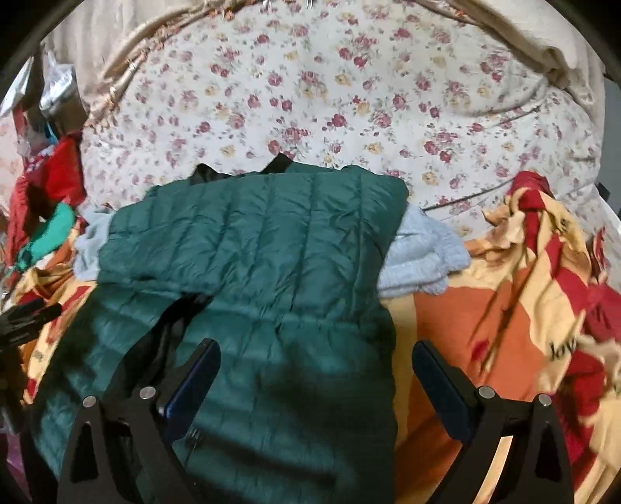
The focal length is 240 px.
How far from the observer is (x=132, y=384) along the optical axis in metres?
0.169

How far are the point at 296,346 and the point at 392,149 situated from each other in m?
0.327

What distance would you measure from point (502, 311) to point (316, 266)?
0.242 meters

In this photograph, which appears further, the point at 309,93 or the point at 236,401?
the point at 309,93

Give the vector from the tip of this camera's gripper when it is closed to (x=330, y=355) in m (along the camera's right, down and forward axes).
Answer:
(0.014, 0.032, 0.064)

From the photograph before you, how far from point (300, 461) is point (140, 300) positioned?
10.59 inches

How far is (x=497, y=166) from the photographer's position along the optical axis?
28.8 centimetres

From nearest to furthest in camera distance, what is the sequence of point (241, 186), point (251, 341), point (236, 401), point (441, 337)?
point (236, 401) → point (251, 341) → point (441, 337) → point (241, 186)

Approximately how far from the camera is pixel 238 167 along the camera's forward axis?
0.384 meters

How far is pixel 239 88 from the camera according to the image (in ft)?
1.098

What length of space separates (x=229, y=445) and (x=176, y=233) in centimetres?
23.8

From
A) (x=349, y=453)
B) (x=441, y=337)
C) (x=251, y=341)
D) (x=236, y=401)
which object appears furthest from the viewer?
(x=441, y=337)

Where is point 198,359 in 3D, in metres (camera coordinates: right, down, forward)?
(-0.047, 0.035, 0.086)

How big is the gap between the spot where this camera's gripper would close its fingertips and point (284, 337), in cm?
8.7

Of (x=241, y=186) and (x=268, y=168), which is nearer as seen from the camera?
(x=241, y=186)

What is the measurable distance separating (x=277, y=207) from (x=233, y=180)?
89mm

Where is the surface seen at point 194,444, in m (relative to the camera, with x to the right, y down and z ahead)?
(-0.093, 0.135, 0.136)

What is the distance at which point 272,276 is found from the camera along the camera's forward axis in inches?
8.69

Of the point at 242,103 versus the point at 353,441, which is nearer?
the point at 353,441

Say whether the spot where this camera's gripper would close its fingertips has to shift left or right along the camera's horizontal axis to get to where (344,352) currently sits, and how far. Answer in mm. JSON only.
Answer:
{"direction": "right", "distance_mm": 26}

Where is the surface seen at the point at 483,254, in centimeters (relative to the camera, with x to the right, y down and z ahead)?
(27.2, -3.1, 31.1)

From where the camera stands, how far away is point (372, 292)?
0.221 m

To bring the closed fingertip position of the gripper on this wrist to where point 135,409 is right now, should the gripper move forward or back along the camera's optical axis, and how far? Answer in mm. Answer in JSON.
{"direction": "back", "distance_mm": 78}

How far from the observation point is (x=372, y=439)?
0.453ft

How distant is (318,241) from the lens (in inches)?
9.04

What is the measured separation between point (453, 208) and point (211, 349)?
383 mm

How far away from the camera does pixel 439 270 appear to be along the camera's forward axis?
10.06 inches
